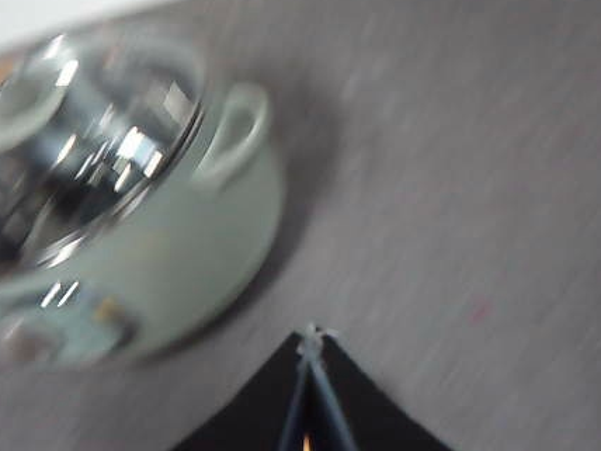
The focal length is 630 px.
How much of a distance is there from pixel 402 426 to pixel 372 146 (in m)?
0.430

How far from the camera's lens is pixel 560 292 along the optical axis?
0.374 m

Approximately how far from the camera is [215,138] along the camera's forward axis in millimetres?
394

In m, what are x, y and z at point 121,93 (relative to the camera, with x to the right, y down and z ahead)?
(-0.136, -0.100, 0.485)

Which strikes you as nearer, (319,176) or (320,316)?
(320,316)

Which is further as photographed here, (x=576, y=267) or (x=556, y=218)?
(x=556, y=218)

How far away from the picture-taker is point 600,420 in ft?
1.070

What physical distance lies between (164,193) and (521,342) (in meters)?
0.225

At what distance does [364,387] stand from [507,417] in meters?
0.275

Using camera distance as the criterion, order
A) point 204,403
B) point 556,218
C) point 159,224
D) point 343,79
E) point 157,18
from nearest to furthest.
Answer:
point 159,224 < point 556,218 < point 204,403 < point 343,79 < point 157,18

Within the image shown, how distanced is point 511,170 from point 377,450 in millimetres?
388

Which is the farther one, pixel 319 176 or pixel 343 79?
pixel 343 79

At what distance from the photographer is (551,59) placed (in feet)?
1.593

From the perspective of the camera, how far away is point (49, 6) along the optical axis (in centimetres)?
83.7

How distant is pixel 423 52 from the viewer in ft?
1.802

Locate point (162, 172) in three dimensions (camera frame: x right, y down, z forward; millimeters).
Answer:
(-80, -31, 369)

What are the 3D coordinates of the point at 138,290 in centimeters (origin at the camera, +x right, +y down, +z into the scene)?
(-10.0, 4.0, 39.2)

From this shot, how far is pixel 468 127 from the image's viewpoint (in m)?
0.480

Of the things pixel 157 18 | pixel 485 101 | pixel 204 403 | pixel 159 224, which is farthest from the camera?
pixel 157 18

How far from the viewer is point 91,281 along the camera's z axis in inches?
14.81

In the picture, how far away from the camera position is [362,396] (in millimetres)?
99

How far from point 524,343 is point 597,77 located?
0.706ft

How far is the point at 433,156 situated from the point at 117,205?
23.7 cm
